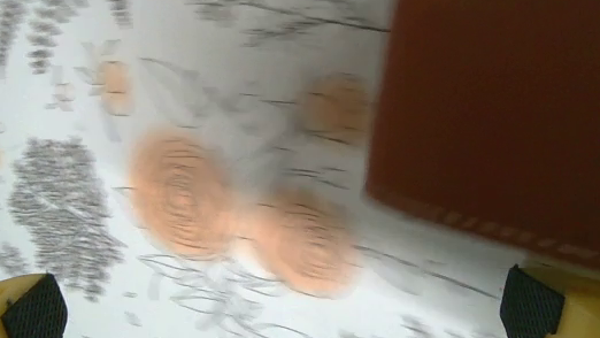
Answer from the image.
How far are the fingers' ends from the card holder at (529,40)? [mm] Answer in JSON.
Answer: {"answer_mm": 68}
